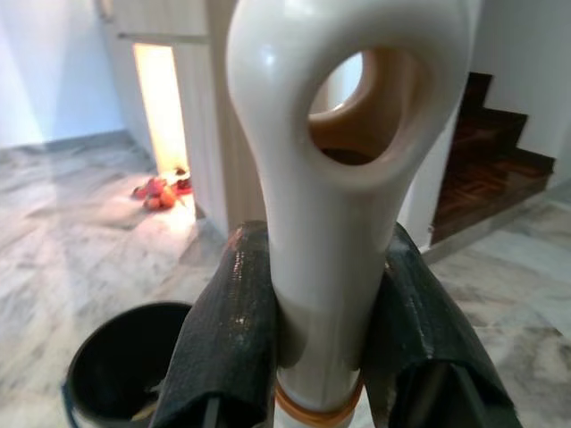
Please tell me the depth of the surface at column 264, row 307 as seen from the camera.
It's roughly 6.3 centimetres from the lens.
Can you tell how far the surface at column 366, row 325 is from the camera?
7.3 centimetres from the camera.
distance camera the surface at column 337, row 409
Its depth is about 8.5 centimetres.
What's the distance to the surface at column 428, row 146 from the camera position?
It's about 6.6 centimetres away.
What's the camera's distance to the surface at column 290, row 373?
It's about 7.7 centimetres away.
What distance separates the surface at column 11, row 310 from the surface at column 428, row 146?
It comes to 147.7 centimetres.
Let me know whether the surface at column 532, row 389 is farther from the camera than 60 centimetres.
yes
